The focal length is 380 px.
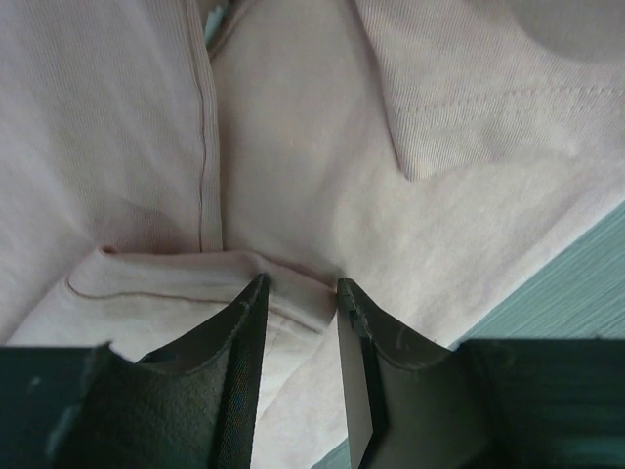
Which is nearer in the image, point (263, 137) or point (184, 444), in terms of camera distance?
point (184, 444)

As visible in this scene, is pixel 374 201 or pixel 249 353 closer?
pixel 249 353

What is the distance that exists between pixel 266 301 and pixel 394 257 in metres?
0.053

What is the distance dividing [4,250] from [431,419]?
0.159 metres

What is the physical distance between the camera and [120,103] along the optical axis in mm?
111

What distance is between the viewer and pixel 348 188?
0.132 meters

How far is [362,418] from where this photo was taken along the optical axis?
0.080 m

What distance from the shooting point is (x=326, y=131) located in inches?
4.72

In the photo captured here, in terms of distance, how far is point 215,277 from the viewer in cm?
14.6

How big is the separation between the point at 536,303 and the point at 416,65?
0.121m

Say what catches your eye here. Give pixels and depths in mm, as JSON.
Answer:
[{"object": "pink fabric", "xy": [293, 293], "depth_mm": 152}]

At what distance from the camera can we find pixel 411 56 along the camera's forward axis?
10.7 cm

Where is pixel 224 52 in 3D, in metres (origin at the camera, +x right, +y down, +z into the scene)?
(-0.025, -0.051, 0.106)

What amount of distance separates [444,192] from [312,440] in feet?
0.583

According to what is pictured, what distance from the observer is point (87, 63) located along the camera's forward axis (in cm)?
10.5

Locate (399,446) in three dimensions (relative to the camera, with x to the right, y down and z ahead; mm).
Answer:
(14, 33, 60)

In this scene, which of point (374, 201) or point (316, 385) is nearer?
point (374, 201)

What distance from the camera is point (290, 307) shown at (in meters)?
0.156
